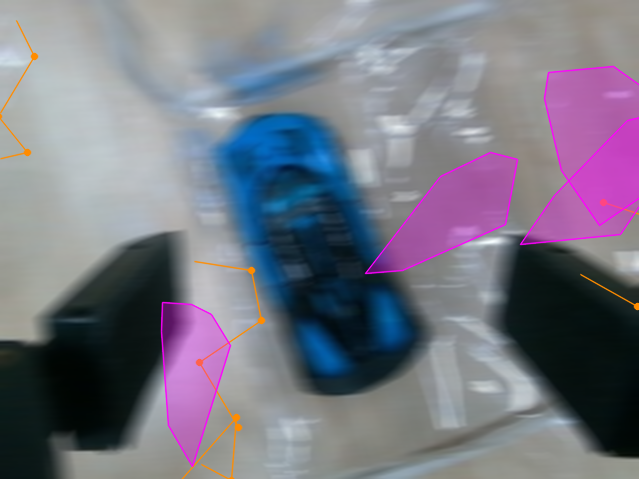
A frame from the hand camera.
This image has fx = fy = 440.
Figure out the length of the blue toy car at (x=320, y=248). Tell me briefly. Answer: Best guess, 6 in.
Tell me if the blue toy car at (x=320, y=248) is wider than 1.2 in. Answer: Yes
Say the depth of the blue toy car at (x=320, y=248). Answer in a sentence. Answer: That's 9 in.
